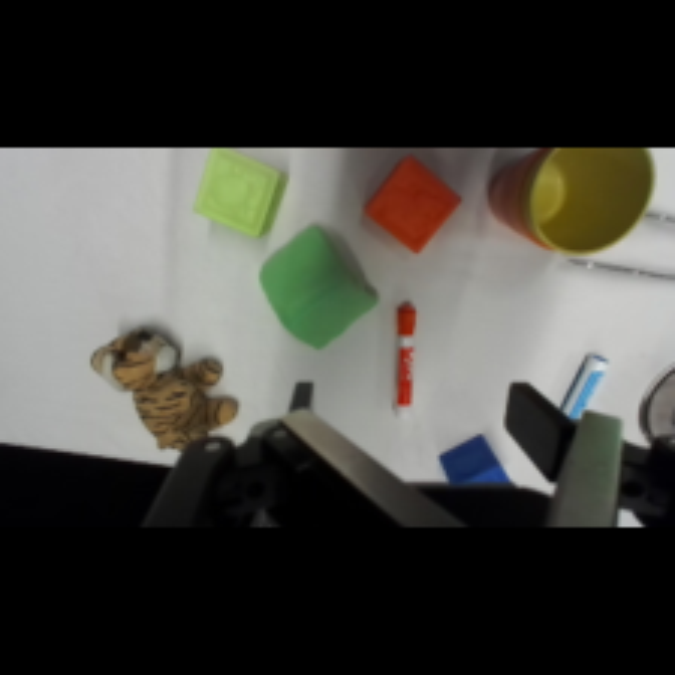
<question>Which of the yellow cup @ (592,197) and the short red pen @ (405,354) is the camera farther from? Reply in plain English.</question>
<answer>The short red pen lies farther out.</answer>
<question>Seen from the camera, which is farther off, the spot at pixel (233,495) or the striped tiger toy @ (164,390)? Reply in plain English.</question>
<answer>It's the striped tiger toy @ (164,390).</answer>
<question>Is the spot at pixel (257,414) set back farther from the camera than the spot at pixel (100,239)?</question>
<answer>Yes</answer>
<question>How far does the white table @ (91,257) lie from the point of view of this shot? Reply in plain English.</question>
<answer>It's 35.6cm away.</answer>
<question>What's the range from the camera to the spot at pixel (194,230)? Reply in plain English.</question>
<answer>It's about 34.6cm away.</answer>
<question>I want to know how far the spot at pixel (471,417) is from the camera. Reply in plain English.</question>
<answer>Roughly 41.5cm.</answer>
